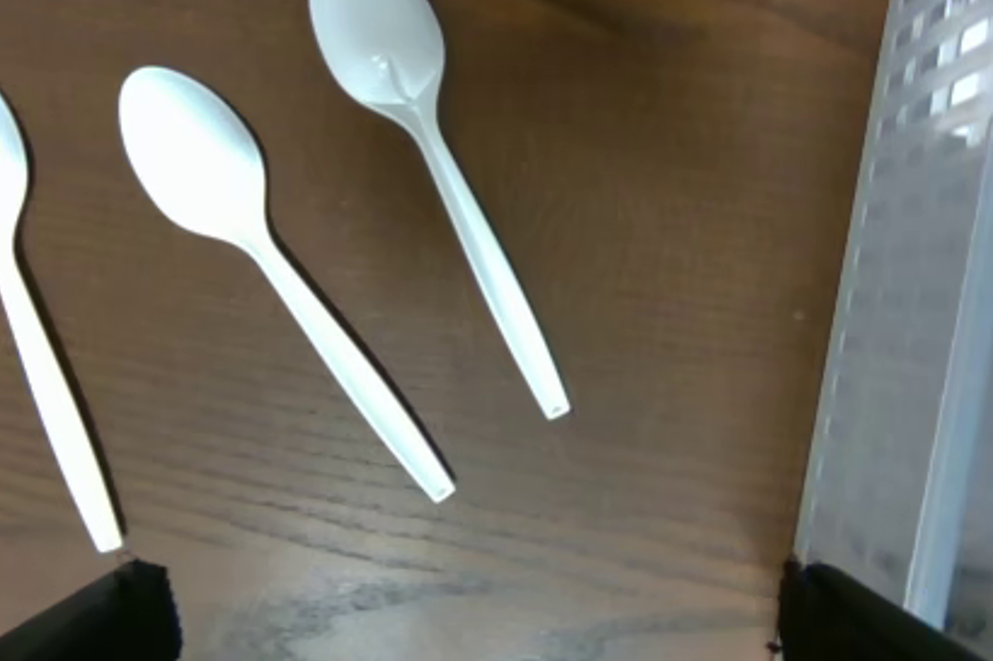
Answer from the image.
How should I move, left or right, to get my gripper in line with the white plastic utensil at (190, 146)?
Left
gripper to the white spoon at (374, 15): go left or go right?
Left
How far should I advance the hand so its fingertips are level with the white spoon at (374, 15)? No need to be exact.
About 8 in
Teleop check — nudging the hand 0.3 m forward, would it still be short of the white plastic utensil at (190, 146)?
No
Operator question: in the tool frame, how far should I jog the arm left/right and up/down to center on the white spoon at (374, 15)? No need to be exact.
1 in to the left; 2 in up
